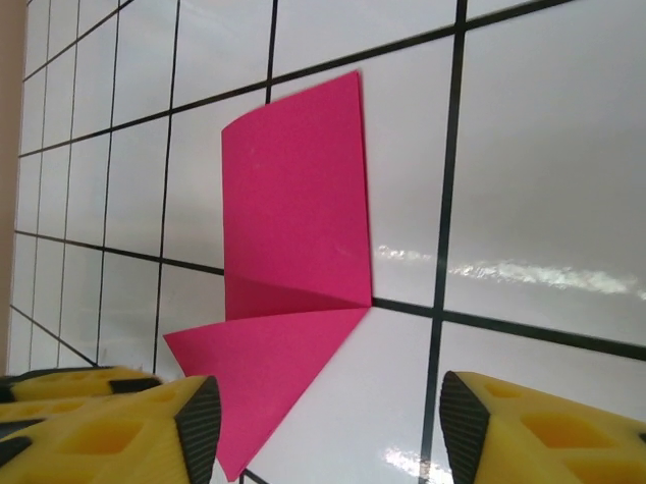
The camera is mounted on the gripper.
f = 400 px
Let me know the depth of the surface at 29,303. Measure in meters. roughly 0.483 m
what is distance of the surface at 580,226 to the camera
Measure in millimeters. roughly 114 mm
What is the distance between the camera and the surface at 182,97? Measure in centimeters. roughly 26.0 cm
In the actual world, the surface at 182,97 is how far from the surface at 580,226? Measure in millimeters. roughly 237 mm
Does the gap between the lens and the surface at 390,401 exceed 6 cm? yep
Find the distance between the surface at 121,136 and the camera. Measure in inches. roughly 12.7 in
